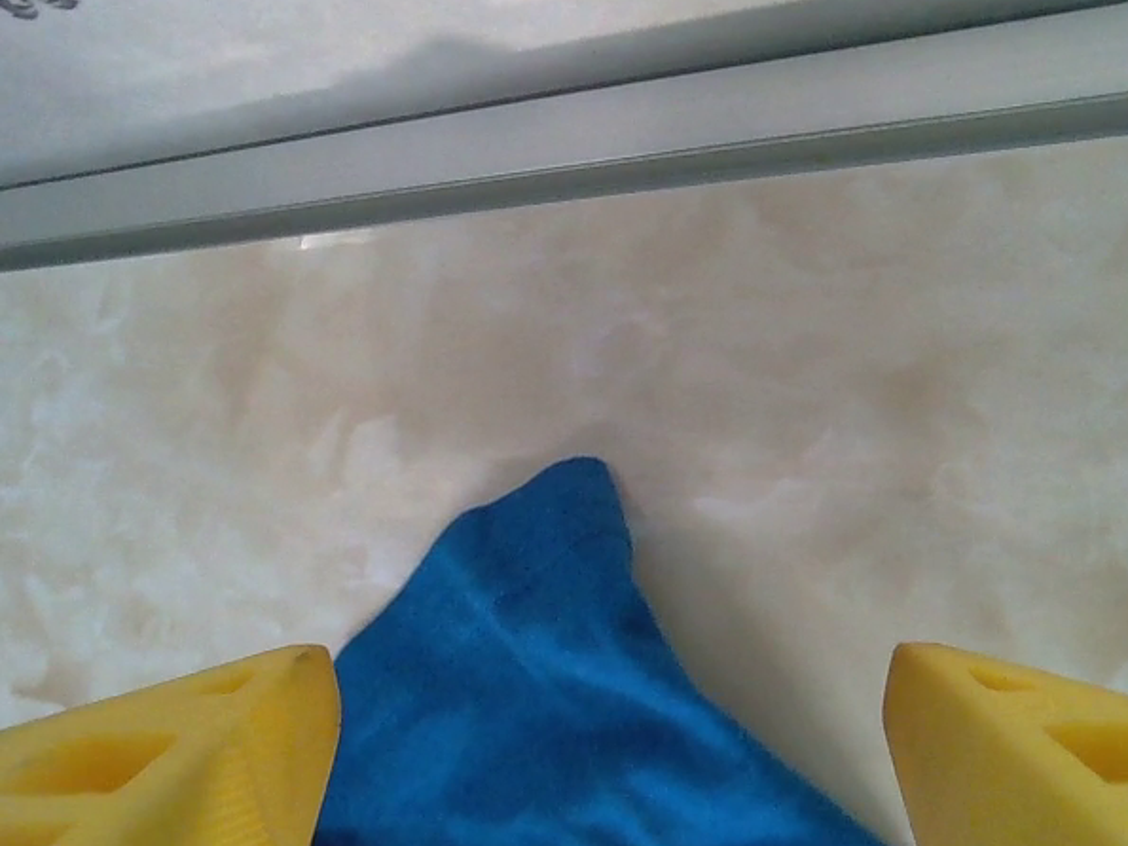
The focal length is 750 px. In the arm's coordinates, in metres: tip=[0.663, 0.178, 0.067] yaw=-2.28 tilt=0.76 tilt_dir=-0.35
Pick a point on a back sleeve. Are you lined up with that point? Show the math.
Back sleeve: pixel (550, 697)
Spot straight below the gripper: (682, 657)
Error right in the picture ≈ -0.025 m
Error up in the picture ≈ -0.007 m
Picture right, in the arm's axes = (cos(yaw), sin(yaw)) = (cos(-2.28), sin(-2.28)) = (-0.651, -0.759)
Picture up, in the arm's axes = (-sin(yaw), cos(yaw)) = (0.759, -0.651)
Move = error right × picture right + error up × picture up = -0.025 × (-0.651, -0.759) + (-0.007) × (0.759, -0.651) = (0.011, 0.024) m
New position = tip + move = (0.663, 0.178) + (0.011, 0.024) = (0.674, 0.202) m
Distance to move = √(0.011² + 0.024²) = 0.026 m
Lined up (within 0.02 m)? 0.026 ≥ 0.02, so no
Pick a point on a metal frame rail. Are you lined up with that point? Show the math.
Metal frame rail: pixel (607, 118)
Spot straight below the gripper: (682, 657)
Error right in the picture ≈ -0.016 m
Error up in the picture ≈ 0.115 m
Picture right, in the arm's axes = (cos(yaw), sin(yaw)) = (cos(-2.28), sin(-2.28)) = (-0.651, -0.759)
Picture up, in the arm's axes = (-sin(yaw), cos(yaw)) = (0.759, -0.651)
Move = error right × picture right + error up × picture up = -0.016 × (-0.651, -0.759) + 0.115 × (0.759, -0.651) = (0.098, -0.063) m
New position = tip + move = (0.663, 0.178) + (0.098, -0.063) = (0.761, 0.115) m
Distance to move = √(0.098² + (-0.063)²) = 0.117 m
Lined up (within 0.02 m)? 0.117 ≥ 0.02, so no
